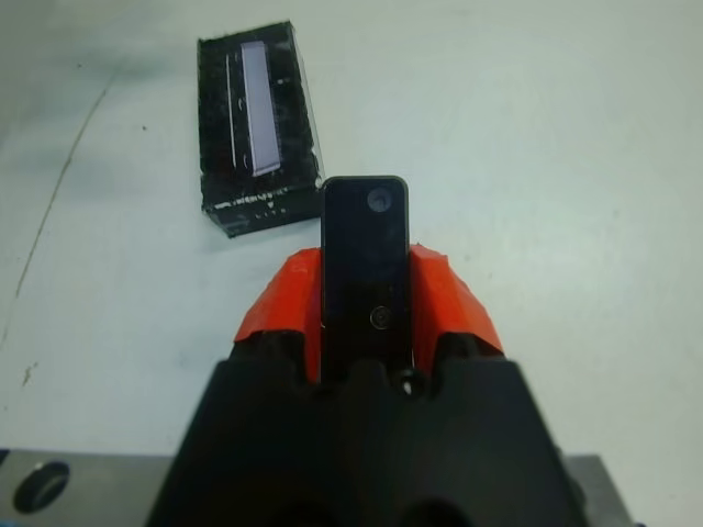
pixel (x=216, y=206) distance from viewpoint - 0.145 m
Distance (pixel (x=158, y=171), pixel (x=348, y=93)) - 0.118 m
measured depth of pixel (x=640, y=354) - 0.128 m
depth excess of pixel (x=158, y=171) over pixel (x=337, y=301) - 0.076 m
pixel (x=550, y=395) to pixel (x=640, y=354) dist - 0.040 m
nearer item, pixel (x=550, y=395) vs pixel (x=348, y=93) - pixel (x=550, y=395)
